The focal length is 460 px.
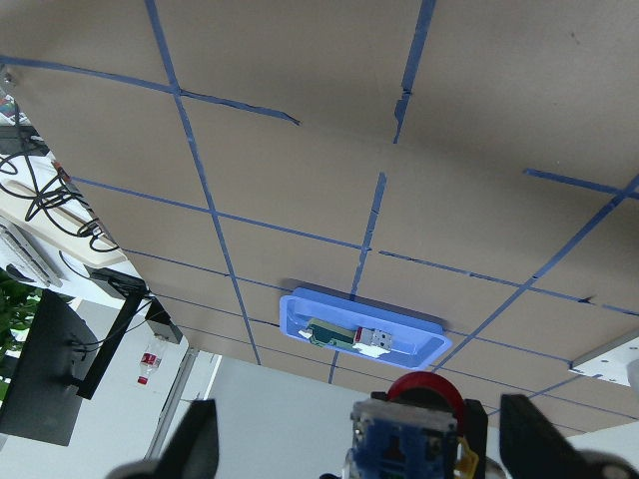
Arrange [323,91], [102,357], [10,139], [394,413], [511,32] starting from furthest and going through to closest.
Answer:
[102,357]
[10,139]
[323,91]
[511,32]
[394,413]

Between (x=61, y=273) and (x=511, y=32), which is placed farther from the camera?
(x=61, y=273)

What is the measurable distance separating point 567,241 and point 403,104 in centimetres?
28.3

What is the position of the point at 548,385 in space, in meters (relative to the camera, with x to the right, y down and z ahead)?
(0.496, 0.332, 1.023)

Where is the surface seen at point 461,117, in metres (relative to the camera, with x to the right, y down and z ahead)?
(0.128, -0.112, 0.433)

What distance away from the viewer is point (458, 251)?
0.636 m

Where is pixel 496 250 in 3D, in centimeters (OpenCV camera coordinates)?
(22.7, 1.9, 61.2)

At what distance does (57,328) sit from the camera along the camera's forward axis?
1145 millimetres

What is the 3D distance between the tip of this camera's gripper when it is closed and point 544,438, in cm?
6.2

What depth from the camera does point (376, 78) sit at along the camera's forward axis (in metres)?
0.418

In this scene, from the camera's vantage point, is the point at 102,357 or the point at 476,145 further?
the point at 102,357

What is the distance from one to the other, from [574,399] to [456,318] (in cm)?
47.4

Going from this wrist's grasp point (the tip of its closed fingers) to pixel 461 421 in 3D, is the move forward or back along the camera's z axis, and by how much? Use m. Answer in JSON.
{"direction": "forward", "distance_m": 0.057}

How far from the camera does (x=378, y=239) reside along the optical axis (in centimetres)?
66.2

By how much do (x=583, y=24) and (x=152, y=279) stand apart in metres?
0.962

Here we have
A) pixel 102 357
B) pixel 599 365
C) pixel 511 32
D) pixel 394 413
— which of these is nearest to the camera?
pixel 394 413

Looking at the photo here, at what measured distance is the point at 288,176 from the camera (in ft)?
1.903

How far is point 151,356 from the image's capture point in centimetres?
154.9

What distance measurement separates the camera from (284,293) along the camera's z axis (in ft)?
3.058

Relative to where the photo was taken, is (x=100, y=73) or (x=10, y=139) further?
(x=10, y=139)

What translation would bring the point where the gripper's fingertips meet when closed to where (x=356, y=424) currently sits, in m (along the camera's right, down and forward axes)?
(0.002, 0.017, 0.030)

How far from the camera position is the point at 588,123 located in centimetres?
40.4

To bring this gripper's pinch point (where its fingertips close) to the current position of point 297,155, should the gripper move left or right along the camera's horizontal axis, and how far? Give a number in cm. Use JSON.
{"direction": "left", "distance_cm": 4.4}

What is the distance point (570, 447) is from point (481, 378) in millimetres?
1069

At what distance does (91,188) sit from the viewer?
2.414 feet

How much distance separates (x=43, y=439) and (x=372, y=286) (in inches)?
37.53

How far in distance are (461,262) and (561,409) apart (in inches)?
29.79
